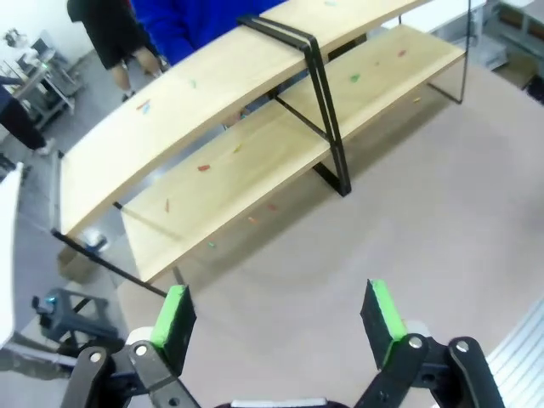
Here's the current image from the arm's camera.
**Question:** Could you figure out which of the spot at pixel (110,87) and the shelves at (230,85) is farther away?
[a] the shelves at (230,85)
[b] the spot at pixel (110,87)
**Answer:** b

**Question:** Depth reading at the spot at pixel (62,178)?
[a] 182.2 cm
[b] 42.3 cm
[c] 87.8 cm
[d] 20.4 cm
**Answer:** b

**Question:** How far back from the lens is the spot at pixel (365,58)?
[a] 11.2 cm
[b] 34.3 cm
[c] 19.6 cm
[d] 60.1 cm
**Answer:** d

**Question:** Which is closer to where the photo was taken from, the spot at pixel (161,120) or the spot at pixel (376,86)?
[a] the spot at pixel (376,86)
[b] the spot at pixel (161,120)
**Answer:** b

**Question:** What is the depth value of the spot at pixel (39,201)?
[a] 411.6 cm
[b] 135.4 cm
[c] 236.1 cm
**Answer:** c

**Question:** In this picture, how far from the camera is the spot at pixel (462,61)?
[a] 149.4 cm
[b] 71.8 cm
**Answer:** b

**Question:** What's the spatial distance between the spot at pixel (376,86) and the shelves at (230,85)?
[a] 31.8 cm
[b] 148.5 cm
[c] 53.2 cm
[d] 88.9 cm
**Answer:** a

